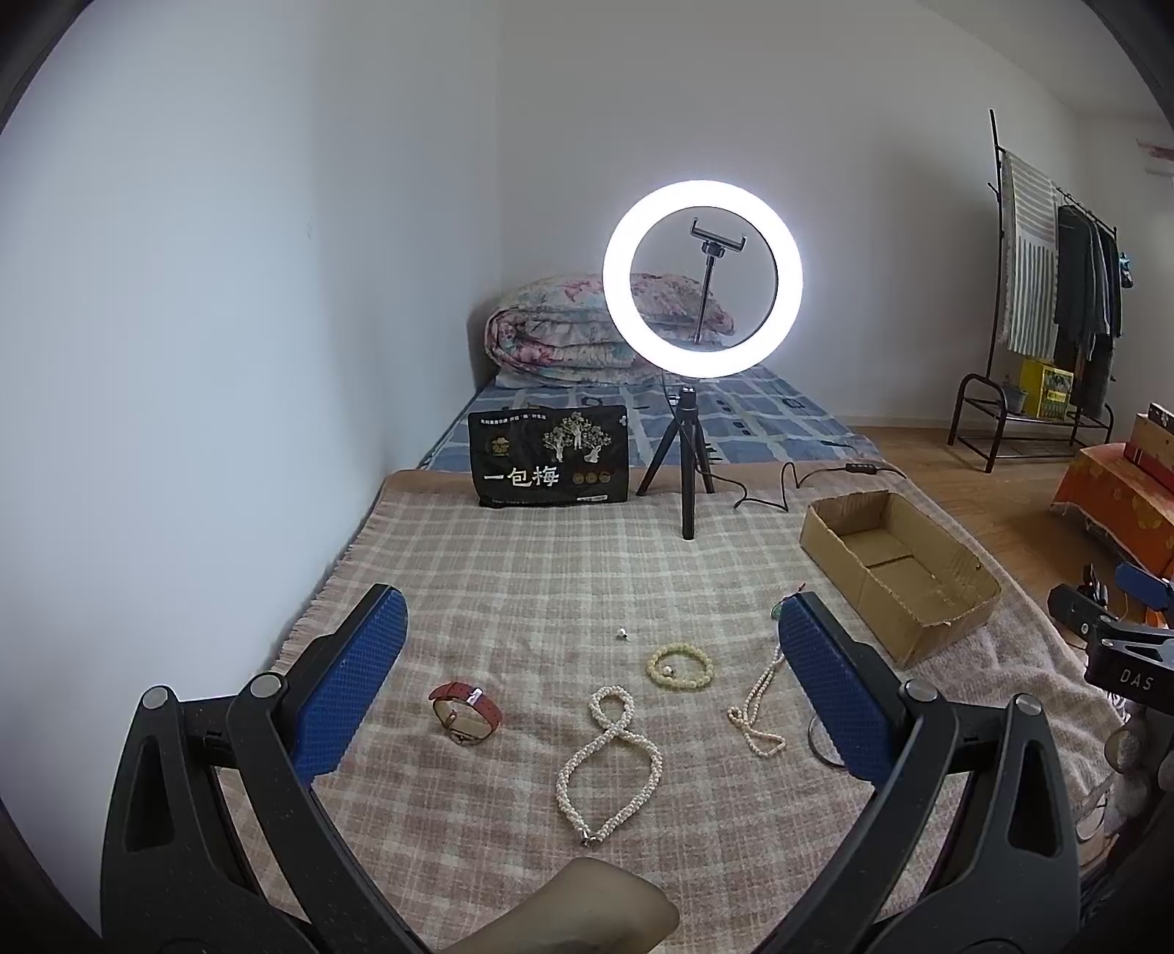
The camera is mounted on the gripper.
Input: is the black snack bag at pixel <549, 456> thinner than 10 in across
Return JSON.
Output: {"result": true}
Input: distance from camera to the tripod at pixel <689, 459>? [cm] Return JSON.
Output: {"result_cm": 60.7}
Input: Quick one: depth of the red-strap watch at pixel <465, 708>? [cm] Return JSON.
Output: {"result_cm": 30.9}
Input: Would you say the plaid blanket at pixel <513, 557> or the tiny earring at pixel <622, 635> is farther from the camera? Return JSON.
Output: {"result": "plaid blanket"}
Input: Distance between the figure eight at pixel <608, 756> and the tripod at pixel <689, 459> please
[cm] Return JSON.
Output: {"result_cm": 40.2}
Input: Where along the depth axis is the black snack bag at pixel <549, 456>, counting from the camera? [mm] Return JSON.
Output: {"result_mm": 657}
